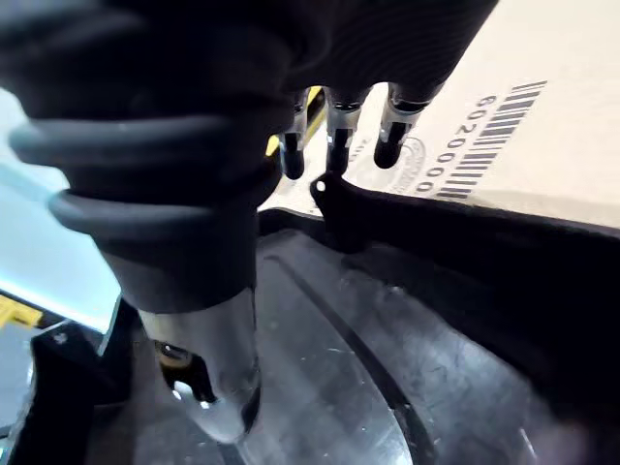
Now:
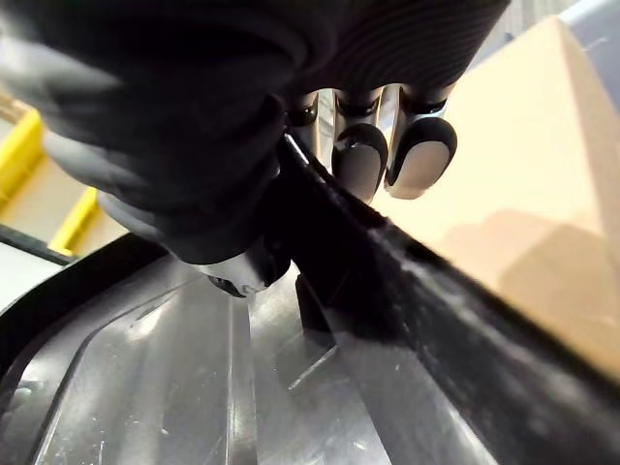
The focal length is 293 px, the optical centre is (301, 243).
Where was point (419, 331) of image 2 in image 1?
on the gripper
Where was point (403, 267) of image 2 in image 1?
moved
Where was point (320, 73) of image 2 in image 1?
on the gripper
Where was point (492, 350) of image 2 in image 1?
on the gripper
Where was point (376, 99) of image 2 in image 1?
on the gripper
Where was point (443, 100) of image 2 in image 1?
on the gripper
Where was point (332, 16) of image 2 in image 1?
on the gripper
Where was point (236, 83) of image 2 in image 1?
on the gripper
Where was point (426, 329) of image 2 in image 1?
on the gripper
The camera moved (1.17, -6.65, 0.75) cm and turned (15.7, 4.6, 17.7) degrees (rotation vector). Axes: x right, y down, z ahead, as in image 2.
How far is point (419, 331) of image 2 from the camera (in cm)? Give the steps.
Match in image 1: it moves with the camera, so can't triangulate
Depth: about 6.3 cm
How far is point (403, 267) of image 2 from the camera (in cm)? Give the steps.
Match in image 1: it moved, so can't triangulate
Depth: about 5.8 cm
